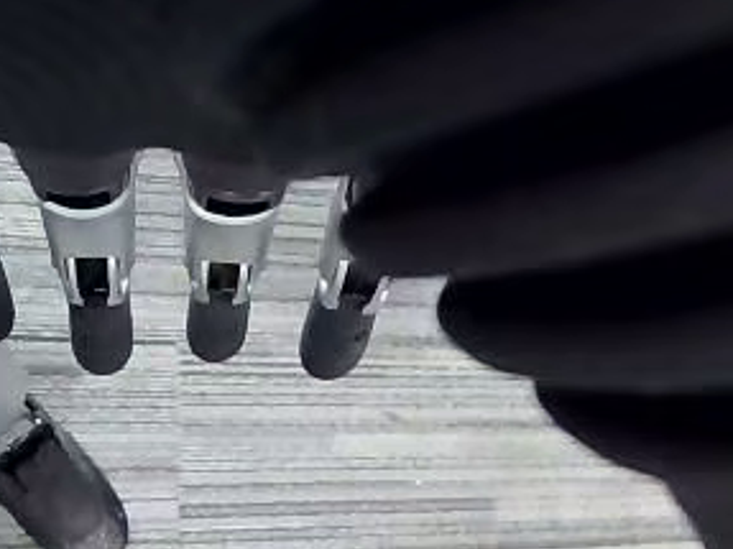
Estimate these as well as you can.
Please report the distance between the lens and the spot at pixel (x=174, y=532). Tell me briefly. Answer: I'd say 503 millimeters.
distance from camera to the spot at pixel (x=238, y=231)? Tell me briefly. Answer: Estimated at 148 millimeters.
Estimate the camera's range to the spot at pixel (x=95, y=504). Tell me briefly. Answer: The spot at pixel (x=95, y=504) sits about 445 millimeters away.
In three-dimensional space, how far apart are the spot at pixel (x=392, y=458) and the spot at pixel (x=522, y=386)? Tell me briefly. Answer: About 130 millimeters.
